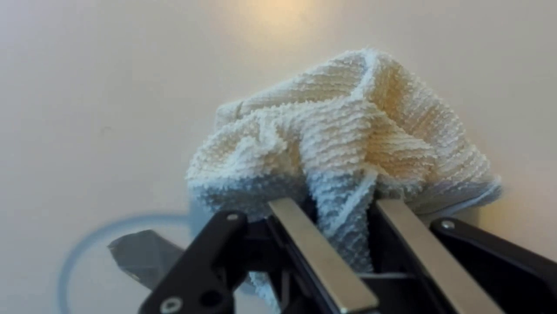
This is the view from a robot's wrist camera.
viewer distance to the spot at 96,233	8 inches
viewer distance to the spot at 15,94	8 inches
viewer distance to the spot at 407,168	5 inches
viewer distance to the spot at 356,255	5 inches
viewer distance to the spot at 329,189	5 inches
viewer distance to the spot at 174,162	7 inches
